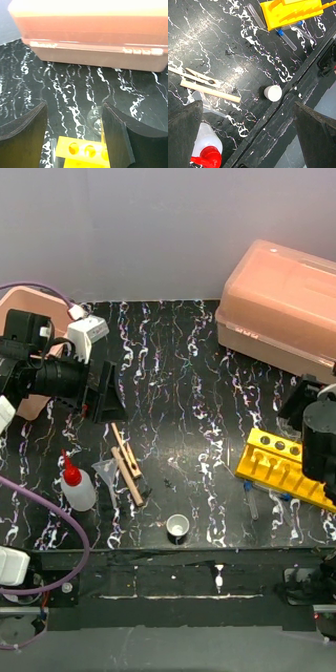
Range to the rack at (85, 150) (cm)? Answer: 29 cm.
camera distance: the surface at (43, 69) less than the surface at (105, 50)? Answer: Nope.
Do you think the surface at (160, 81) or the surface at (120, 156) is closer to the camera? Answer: The surface at (120, 156).
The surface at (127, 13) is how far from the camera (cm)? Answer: 30 cm.
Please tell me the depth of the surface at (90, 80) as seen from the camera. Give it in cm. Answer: 47 cm.
